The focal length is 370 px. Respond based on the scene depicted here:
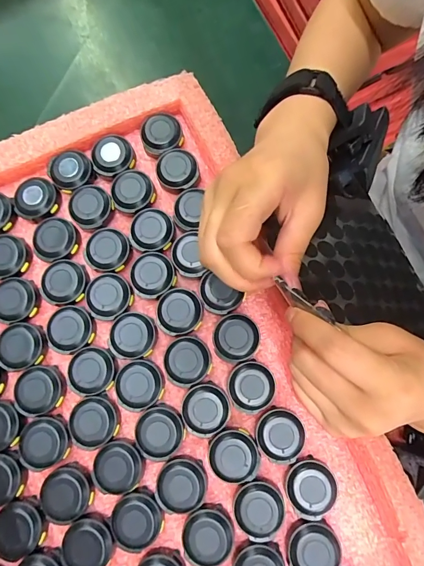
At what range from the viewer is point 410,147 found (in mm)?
235

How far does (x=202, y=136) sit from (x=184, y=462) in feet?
0.695

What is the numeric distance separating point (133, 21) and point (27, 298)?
313 millimetres

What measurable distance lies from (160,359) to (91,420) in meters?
0.054

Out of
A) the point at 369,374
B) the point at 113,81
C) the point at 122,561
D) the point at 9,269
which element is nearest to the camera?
the point at 369,374

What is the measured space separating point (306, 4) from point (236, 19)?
36.3cm

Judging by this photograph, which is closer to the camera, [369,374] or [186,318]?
[369,374]

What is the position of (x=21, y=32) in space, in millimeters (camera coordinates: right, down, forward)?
(-199, -261, 386)

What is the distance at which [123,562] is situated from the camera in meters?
0.218

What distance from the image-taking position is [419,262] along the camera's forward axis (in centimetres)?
31.7

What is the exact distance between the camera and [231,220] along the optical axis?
0.179 m

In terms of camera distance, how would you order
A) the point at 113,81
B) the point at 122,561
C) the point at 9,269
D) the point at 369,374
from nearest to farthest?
1. the point at 369,374
2. the point at 122,561
3. the point at 9,269
4. the point at 113,81

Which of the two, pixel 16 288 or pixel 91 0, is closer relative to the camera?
pixel 16 288

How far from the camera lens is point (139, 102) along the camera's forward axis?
26.1 cm

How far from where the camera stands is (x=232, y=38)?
14.55 inches

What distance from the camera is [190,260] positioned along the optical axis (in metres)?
0.240

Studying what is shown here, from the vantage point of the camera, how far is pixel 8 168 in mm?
258

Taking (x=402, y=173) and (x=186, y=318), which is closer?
(x=186, y=318)

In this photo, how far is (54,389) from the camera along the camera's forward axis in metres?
0.230

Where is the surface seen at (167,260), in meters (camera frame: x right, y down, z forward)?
(-0.029, -0.015, 0.245)

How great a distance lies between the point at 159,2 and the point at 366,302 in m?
0.365

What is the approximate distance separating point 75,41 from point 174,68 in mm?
106

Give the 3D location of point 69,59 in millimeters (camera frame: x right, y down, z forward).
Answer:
(-145, -227, 376)
